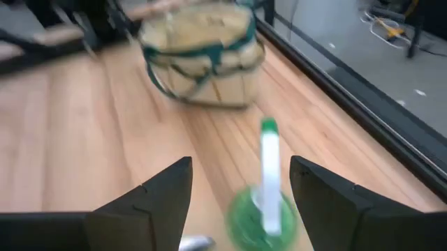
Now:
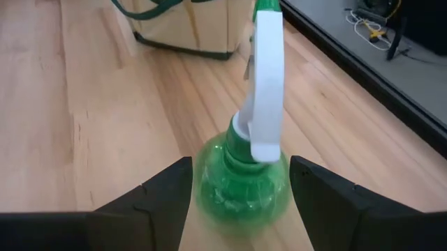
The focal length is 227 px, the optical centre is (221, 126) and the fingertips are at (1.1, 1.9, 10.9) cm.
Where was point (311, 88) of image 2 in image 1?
[316, 131]
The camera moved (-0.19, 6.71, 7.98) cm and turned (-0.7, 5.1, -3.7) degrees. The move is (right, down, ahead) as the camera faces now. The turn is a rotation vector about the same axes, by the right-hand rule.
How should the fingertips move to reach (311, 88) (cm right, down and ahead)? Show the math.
Match in image 1: (316, 131)
Lens distortion: small
With the camera's turn undone = (316, 131) rotated by (0.7, -5.1, 3.7) degrees = (293, 133)
Shift in y = 133 − 88 = 45 px
Pixels from centre = 133 − 126 = 7 px
Depth = (focal length × move down − pixels from centre × move ahead) ÷ shift = (227 × 6.71 − 7 × 7.98) ÷ 45 = (1523.17 − 55.86) ÷ 45 = 1467.31 ÷ 45 = 32.6 cm
Right of the camera ≈ 13.0 cm
Down from the camera ≈ -5.6 cm
From the fingertips = (right, down, depth) − fingertips = (13.0, -5.6, 32.6) − (1.1, 1.9, 10.9) = (11.9, -7.5, 21.7) cm
Between the fingers? no
